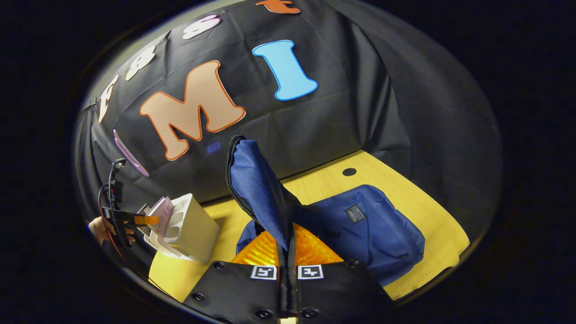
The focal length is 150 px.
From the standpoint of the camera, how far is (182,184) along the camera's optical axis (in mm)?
514

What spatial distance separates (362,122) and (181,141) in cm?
72.3

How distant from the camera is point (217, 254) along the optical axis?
352 millimetres

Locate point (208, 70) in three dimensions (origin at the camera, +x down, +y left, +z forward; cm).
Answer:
(-37.3, 27.2, 32.8)

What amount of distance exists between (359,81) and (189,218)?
83.7 cm

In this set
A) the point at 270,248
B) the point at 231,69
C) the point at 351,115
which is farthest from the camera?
the point at 351,115

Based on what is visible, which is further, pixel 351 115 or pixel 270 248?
pixel 351 115

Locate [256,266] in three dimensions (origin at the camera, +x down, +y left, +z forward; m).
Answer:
(0.067, 0.018, 0.064)

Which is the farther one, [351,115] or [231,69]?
[351,115]

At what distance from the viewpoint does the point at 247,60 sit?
352mm

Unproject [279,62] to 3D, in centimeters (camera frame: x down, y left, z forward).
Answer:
(-40.9, 2.9, 37.3)

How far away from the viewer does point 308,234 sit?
11.3 centimetres

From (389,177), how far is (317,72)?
49.0 cm

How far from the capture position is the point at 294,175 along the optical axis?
61.8cm

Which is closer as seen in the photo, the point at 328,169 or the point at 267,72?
the point at 267,72

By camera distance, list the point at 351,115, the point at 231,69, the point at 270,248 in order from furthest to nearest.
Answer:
1. the point at 351,115
2. the point at 231,69
3. the point at 270,248

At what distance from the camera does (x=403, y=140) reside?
1.697 feet

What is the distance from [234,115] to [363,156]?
1.805 feet

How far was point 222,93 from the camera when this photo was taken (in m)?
0.383

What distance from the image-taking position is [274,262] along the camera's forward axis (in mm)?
74

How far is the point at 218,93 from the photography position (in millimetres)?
379

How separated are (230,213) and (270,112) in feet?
1.550

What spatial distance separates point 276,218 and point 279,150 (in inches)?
17.11
